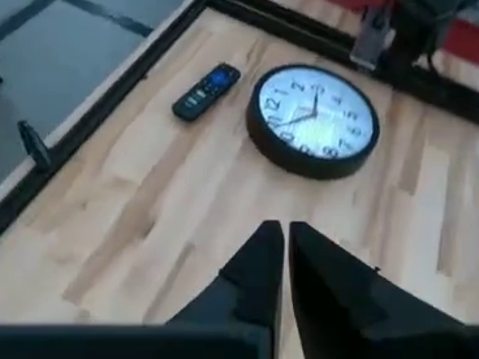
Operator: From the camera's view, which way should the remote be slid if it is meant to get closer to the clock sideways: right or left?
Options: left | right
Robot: right
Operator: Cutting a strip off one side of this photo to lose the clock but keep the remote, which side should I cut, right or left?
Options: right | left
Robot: right
